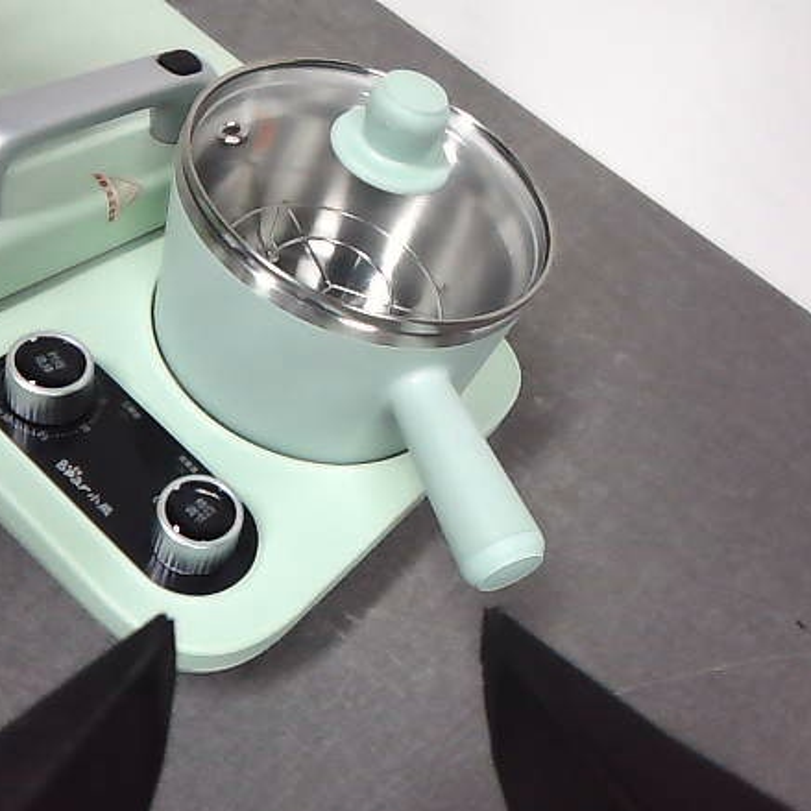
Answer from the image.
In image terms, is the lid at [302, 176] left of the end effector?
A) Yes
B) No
A)
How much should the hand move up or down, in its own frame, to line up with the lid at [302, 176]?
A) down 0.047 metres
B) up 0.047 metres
B)
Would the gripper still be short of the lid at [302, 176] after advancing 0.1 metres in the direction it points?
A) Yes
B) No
A)
